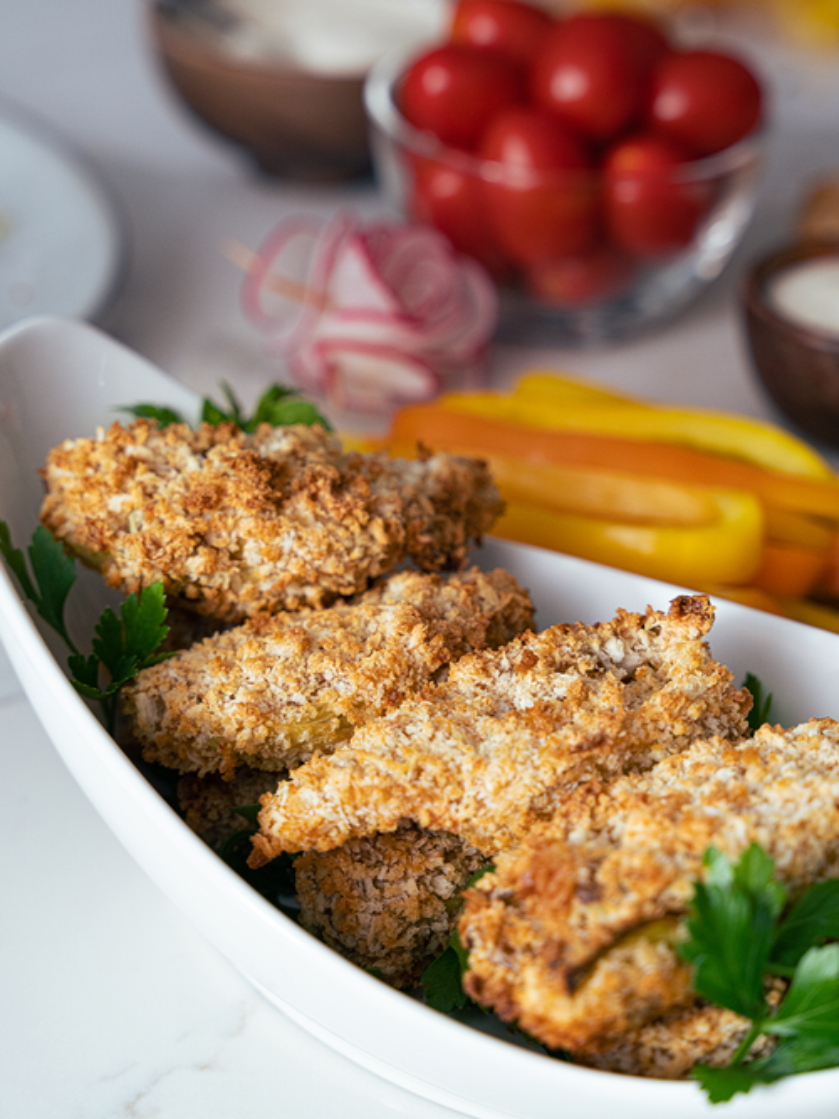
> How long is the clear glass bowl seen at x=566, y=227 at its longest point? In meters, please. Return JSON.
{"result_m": 0.099}
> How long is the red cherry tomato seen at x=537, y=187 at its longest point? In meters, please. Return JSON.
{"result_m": 0.040}
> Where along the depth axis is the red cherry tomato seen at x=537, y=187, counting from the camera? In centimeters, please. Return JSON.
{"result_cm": 45.4}
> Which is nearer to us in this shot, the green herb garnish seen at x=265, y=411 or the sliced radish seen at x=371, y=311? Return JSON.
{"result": "green herb garnish"}
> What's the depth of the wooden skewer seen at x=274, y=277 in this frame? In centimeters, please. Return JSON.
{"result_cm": 48.0}
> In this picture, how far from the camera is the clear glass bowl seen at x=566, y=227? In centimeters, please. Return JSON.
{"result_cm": 46.1}
